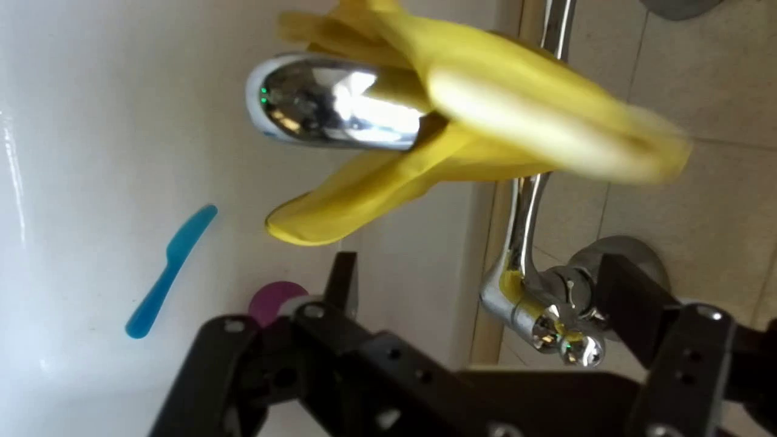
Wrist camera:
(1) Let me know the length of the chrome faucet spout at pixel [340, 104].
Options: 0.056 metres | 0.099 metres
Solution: 0.056 metres
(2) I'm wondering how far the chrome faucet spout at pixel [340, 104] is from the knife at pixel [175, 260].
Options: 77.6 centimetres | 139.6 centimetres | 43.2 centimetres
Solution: 43.2 centimetres
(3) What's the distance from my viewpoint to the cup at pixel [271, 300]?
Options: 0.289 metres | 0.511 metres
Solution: 0.511 metres
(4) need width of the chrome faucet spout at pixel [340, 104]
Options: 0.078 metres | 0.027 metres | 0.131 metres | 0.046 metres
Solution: 0.027 metres
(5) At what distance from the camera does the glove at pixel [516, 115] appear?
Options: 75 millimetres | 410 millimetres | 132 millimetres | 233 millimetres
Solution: 132 millimetres
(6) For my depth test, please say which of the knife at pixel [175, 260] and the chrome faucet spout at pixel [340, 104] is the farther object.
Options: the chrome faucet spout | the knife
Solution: the knife
